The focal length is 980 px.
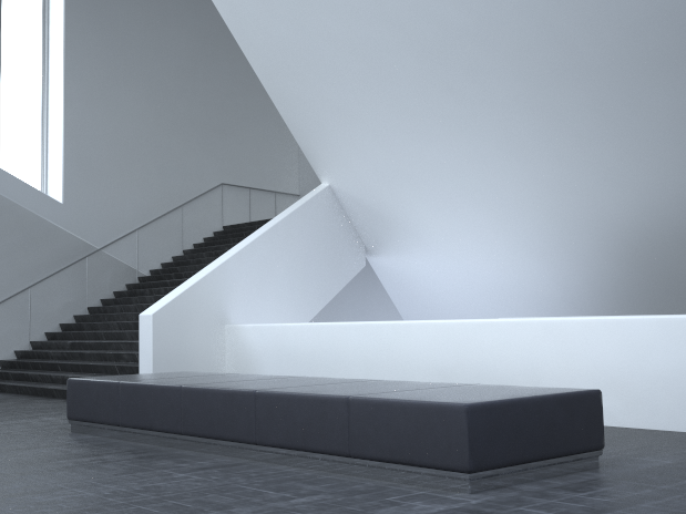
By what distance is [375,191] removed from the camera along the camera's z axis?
17.7m

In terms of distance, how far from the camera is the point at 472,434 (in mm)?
6351

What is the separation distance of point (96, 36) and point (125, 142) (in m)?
2.46

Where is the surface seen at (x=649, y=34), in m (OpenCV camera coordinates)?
(3.21, -2.32, 10.17)

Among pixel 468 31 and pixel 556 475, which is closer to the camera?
pixel 556 475

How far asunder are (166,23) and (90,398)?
1535 centimetres

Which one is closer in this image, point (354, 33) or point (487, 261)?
point (354, 33)

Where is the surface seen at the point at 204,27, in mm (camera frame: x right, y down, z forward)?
(-3547, -5884, 24881)

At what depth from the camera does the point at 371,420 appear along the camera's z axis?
700 cm

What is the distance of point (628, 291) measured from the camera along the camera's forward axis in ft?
48.9

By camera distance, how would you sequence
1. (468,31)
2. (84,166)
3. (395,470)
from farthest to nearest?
(84,166), (468,31), (395,470)

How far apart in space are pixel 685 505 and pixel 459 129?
29.4ft

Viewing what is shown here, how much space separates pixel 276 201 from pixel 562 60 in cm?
1628

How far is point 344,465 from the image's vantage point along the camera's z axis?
7264 millimetres

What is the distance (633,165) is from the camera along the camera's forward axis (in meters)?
12.2

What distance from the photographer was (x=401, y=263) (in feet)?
64.7

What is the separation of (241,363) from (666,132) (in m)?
7.03

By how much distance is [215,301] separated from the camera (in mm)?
14962

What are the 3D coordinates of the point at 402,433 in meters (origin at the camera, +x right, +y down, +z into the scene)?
(0.41, 1.20, 6.77)

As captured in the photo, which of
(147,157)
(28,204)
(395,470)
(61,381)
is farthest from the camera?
(147,157)

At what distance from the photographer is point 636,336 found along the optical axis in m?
9.69

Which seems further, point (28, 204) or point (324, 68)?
point (28, 204)

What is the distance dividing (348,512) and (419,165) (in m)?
10.5
